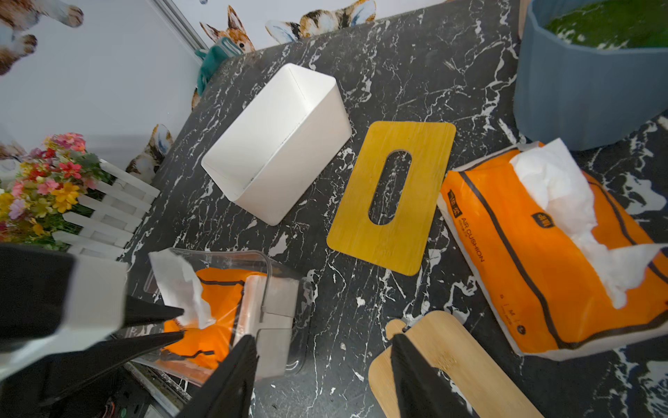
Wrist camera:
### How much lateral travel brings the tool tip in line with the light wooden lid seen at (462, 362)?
With respect to the gripper tips, the lateral displacement of the light wooden lid seen at (462, 362) is 131 mm to the right.

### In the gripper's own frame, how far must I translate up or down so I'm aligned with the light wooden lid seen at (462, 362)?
The up/down offset of the light wooden lid seen at (462, 362) from the tool axis, in the gripper's own frame, is 131 mm down.

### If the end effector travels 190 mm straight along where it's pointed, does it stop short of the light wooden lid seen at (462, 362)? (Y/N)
N

